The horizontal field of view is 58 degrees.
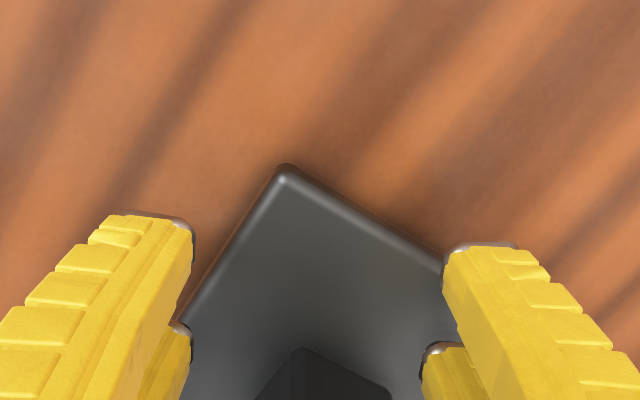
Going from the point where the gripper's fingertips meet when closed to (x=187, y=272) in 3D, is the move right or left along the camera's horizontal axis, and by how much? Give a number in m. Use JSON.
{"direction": "left", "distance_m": 0.029}

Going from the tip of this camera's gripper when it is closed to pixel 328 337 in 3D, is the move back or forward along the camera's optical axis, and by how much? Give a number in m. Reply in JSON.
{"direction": "forward", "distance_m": 0.025}

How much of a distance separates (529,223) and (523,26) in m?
0.057

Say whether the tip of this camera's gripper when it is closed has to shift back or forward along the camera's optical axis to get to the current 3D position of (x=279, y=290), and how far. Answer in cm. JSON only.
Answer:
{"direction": "forward", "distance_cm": 1.8}

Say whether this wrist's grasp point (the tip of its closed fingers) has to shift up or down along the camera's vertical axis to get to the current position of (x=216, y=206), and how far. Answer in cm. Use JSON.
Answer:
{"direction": "up", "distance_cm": 2.7}

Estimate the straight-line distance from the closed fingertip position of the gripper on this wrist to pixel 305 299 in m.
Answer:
0.020

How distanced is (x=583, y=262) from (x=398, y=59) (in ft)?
0.280

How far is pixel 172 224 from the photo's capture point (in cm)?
13.3

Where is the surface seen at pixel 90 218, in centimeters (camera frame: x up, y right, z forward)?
(-0.5, -6.7, 16.6)

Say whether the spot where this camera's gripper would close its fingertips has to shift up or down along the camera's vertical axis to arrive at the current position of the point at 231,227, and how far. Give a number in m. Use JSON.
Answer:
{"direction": "up", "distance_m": 0.021}

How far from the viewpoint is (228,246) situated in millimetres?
159

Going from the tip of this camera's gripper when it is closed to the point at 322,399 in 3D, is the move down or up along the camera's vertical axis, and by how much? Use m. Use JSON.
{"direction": "down", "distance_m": 0.024}

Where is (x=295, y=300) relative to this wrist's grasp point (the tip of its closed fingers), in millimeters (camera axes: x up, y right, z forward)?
(0, -5, 20)

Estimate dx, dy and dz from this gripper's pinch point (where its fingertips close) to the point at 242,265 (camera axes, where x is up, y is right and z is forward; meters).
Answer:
(0.010, -0.020, 0.015)

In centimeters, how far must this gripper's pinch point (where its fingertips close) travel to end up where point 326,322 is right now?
2.4

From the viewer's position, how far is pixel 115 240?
0.121 meters

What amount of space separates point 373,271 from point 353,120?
0.139 feet

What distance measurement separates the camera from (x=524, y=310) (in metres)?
0.113

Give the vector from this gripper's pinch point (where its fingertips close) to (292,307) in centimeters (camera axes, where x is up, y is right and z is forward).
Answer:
(-0.2, -0.6, 2.1)

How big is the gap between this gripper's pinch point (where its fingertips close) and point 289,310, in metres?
0.023
